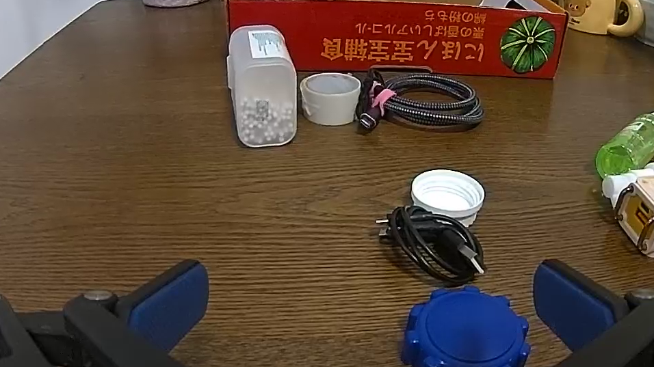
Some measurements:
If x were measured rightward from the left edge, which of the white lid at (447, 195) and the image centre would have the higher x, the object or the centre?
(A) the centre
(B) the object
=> B
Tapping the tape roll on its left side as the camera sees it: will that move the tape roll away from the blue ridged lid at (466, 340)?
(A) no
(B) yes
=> A
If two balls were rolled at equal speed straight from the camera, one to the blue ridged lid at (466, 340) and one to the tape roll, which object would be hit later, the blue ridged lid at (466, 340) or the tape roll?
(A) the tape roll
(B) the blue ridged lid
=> A
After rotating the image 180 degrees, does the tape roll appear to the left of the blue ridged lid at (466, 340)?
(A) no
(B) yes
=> A
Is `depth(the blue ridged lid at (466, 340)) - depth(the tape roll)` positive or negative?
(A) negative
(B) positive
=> A
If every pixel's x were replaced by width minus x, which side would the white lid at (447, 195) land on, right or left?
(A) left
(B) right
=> A
